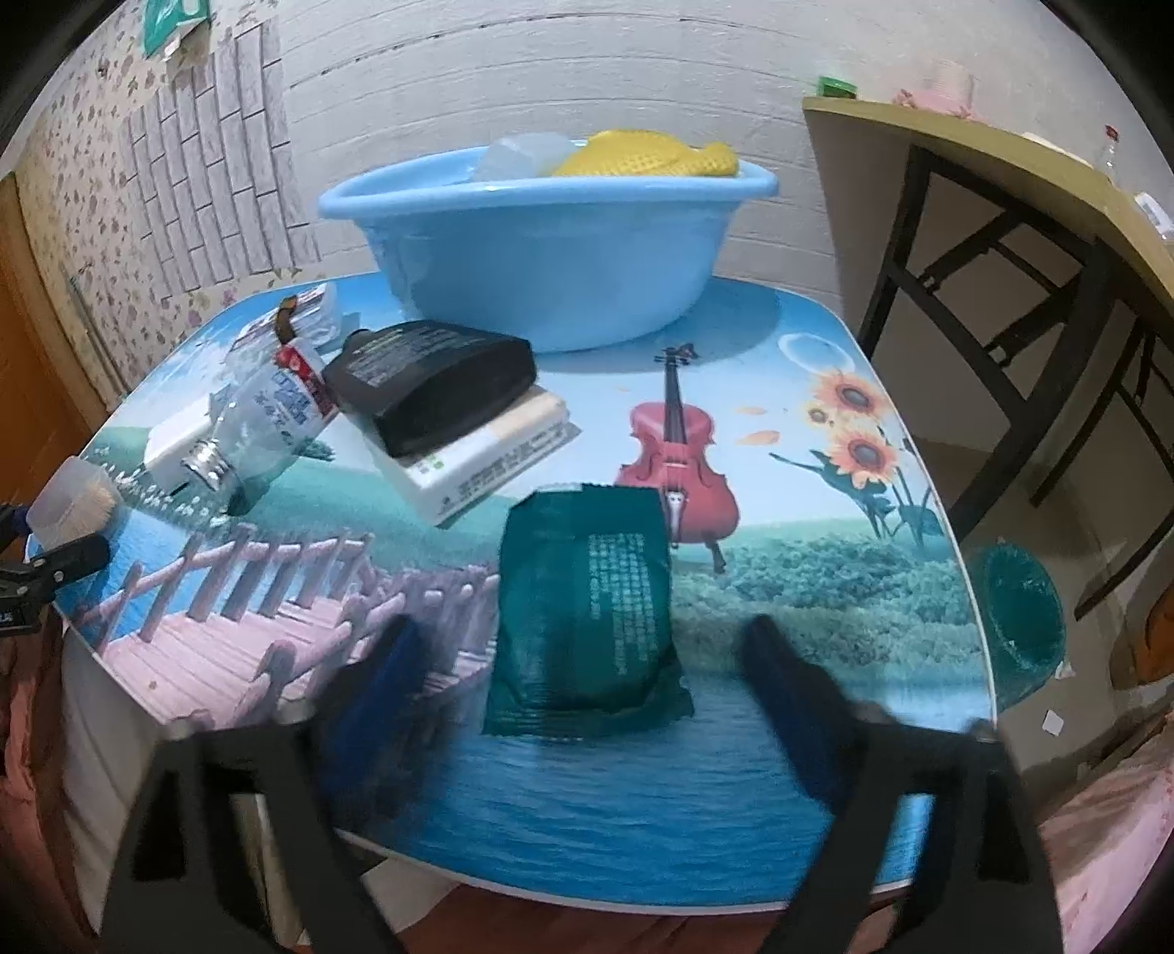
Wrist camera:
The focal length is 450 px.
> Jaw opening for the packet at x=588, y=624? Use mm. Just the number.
47
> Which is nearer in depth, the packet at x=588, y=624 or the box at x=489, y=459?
packet
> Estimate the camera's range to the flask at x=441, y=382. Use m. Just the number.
0.130
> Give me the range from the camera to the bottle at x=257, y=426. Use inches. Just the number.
6.0
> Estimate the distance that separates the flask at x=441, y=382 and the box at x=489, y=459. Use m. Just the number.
0.031
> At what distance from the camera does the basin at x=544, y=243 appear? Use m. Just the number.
0.152
